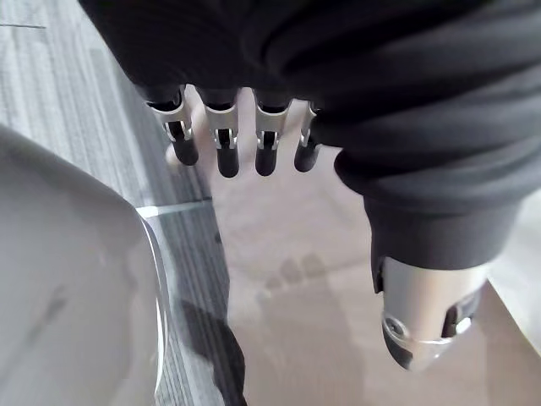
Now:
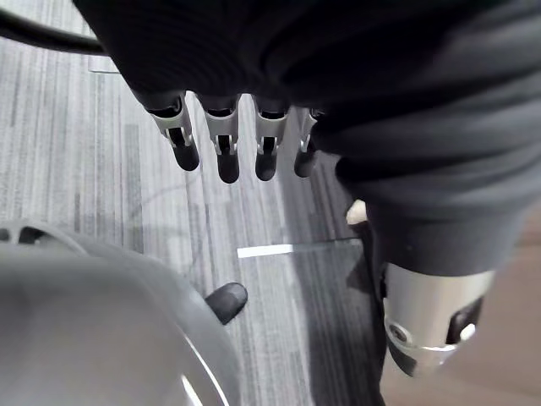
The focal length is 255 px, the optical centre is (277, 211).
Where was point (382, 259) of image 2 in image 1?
on the gripper
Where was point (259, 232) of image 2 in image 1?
hidden
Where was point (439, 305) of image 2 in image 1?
on the gripper
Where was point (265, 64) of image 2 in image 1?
on the gripper
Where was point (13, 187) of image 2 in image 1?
out of view
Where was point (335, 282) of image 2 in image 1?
[205, 240]
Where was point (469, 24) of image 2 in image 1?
on the gripper
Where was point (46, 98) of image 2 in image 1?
out of view
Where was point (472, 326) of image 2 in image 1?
on the gripper
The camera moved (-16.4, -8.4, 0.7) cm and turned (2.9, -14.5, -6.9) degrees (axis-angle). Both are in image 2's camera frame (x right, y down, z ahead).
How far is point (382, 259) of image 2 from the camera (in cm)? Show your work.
In image 1: it moves with the camera, so can't triangulate
Estimated depth ≈ 7.5 cm
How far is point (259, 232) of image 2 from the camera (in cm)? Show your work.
In image 1: hidden, so can't triangulate
Estimated depth ≈ 62.3 cm
